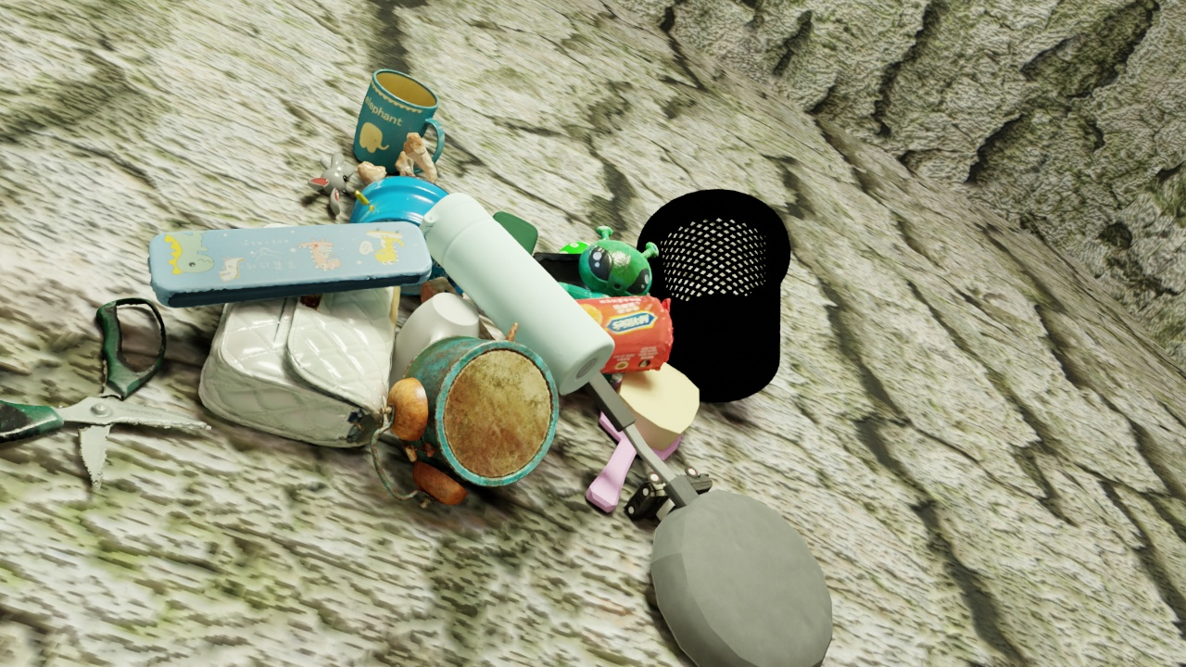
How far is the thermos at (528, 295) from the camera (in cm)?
74.7
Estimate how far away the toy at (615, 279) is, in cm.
93.3
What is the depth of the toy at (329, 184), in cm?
94.5
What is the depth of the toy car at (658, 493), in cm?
78.6
